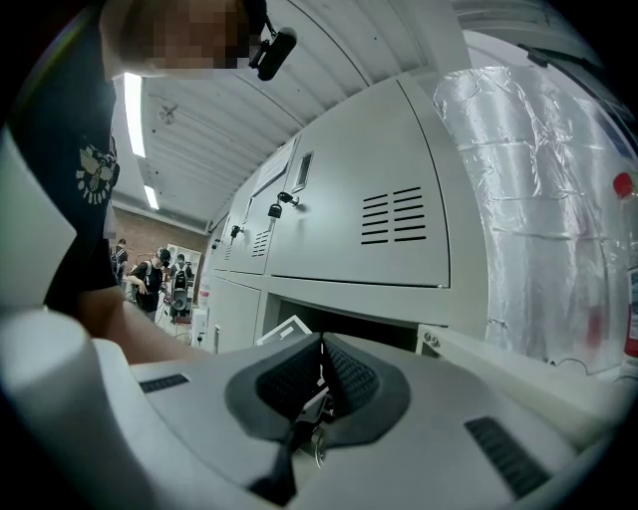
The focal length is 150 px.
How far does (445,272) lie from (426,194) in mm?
78

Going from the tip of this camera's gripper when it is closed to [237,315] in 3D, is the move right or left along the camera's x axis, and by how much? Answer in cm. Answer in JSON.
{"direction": "left", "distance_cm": 19.6}

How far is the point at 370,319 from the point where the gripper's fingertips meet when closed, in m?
0.064

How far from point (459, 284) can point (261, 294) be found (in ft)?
0.948

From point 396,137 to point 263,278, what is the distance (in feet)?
1.051

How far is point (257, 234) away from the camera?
0.367 meters

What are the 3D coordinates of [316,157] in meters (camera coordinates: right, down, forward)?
(-0.009, -0.206, 0.282)

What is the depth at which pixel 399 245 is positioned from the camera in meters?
0.132

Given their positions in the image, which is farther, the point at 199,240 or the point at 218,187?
the point at 199,240

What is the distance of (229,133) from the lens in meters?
1.315

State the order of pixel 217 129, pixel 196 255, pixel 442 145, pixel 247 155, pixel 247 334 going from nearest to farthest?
pixel 442 145, pixel 247 334, pixel 217 129, pixel 247 155, pixel 196 255

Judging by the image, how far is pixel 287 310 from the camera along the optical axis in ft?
0.879

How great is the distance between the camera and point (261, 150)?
5.224 feet

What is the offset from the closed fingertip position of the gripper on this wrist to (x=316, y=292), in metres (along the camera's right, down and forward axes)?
(0.002, -0.008, 0.077)

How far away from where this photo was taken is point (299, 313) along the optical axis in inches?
10.33

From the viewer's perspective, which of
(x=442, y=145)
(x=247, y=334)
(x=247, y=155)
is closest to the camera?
(x=442, y=145)

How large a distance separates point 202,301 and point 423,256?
235.3cm

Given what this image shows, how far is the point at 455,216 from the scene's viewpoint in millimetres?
103

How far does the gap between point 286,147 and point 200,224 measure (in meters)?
4.741

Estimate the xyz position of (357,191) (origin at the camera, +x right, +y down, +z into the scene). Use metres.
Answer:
(0.048, -0.084, 0.184)

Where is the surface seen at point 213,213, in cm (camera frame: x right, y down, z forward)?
(-284.5, -113.8, 344.7)

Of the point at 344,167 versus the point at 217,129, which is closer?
the point at 344,167

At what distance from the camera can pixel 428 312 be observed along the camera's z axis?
0.101 m

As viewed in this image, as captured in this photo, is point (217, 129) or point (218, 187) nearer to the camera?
point (217, 129)

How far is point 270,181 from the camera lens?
417mm

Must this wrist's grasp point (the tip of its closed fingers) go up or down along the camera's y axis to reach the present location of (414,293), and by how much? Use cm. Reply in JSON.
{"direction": "up", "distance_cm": 2.2}

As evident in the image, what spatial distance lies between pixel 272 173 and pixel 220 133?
1.790m
